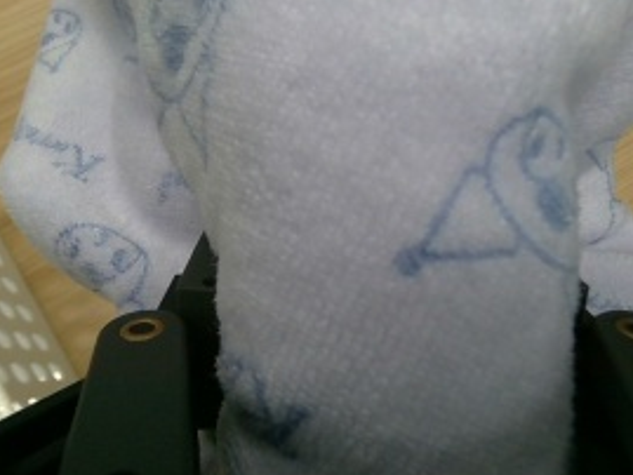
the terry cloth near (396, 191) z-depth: 0.06 m
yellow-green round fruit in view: No
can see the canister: No
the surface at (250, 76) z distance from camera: 0.06 m
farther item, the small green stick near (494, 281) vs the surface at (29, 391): Small green stick not found
